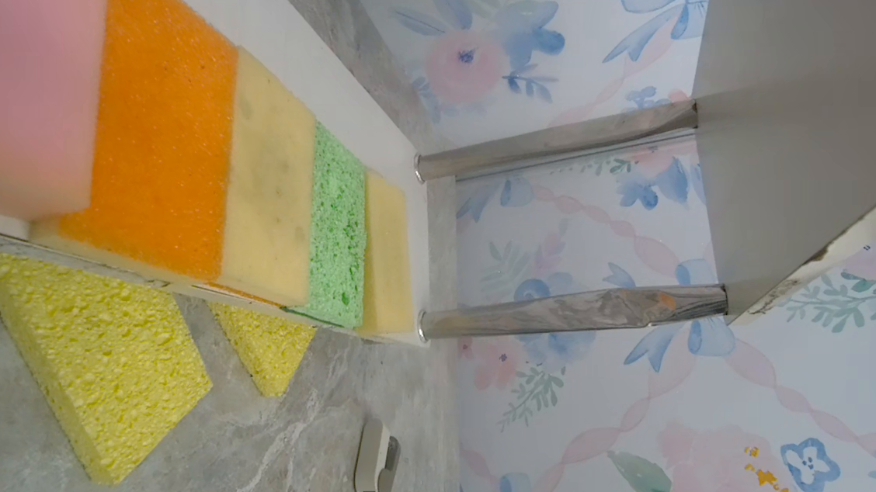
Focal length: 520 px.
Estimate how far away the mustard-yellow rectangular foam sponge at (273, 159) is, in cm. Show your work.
Actual size: about 11.5 cm
Edges: (261, 298), (281, 85)
Size in the image = sqrt((281 - 261)^2 + (298 - 85)^2) = 214 px
Depth = focal length * actual size / size in the image = 520 * 11.5 / 214 = 27.9 cm
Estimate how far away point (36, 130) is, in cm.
15.7
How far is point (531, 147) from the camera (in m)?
0.511
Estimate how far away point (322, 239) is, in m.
0.325
